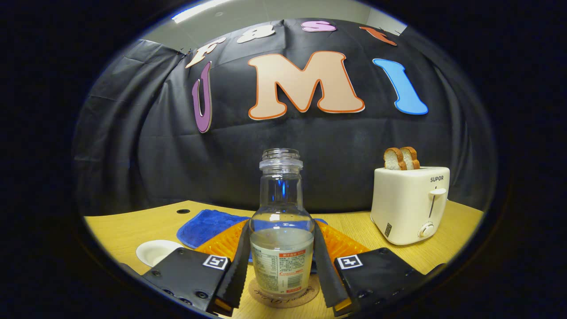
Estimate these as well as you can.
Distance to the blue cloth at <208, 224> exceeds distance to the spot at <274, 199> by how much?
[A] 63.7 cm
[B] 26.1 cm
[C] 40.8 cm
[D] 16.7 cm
D
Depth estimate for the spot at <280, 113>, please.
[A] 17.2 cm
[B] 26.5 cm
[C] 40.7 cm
C
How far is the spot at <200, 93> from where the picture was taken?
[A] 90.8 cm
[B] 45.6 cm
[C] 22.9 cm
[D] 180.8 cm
B
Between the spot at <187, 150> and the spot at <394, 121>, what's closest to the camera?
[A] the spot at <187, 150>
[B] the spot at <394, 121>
B
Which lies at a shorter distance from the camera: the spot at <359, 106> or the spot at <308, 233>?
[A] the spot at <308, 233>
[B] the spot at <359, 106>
A
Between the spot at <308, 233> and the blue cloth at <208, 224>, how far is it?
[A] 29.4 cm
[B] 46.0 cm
A
